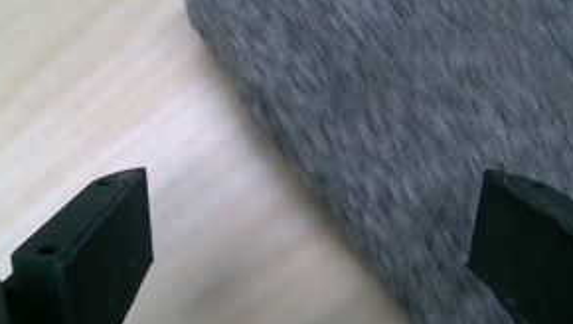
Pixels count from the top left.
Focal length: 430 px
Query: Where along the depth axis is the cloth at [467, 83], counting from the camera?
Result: It's about 127 mm away.
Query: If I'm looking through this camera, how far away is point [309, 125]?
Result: It's about 119 mm away.
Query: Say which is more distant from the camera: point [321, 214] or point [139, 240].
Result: Farther: point [321, 214]
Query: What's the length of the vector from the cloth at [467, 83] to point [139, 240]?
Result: Just about 100 mm.
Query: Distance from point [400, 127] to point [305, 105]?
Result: ~27 mm
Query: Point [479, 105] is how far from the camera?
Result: Roughly 123 mm from the viewpoint.
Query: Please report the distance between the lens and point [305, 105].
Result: Estimated at 121 mm.
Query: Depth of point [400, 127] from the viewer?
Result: Around 122 mm.
